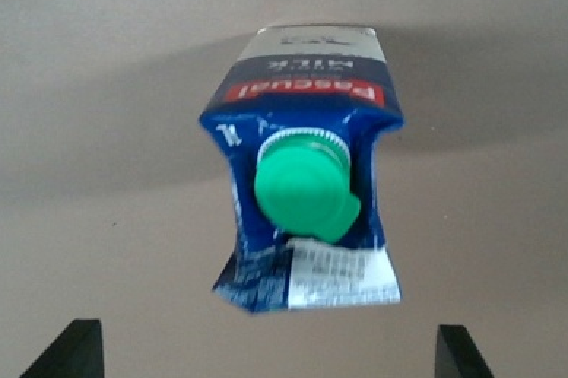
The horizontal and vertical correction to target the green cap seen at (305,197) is 1.0cm to the right and 4.3cm up.
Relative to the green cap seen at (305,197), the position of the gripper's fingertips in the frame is lower.
